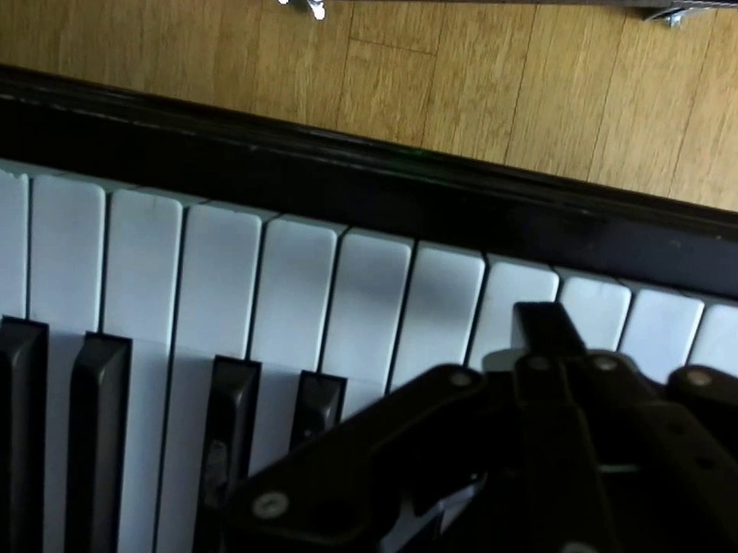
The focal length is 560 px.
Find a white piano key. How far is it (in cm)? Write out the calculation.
Location: (376, 254)
Opposite edges: (329, 319), (396, 331)
Size in pixels = sqrt((396 - 329)**2 + (331 - 319)**2) = 68 px
Actual size ~ 2.2 cm
Depth = focal length * actual size / size in pixels = 560 * 2.2 / 68 = 18.1 cm
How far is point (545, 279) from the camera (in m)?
0.179
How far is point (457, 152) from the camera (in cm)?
88.7
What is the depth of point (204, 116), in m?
0.205
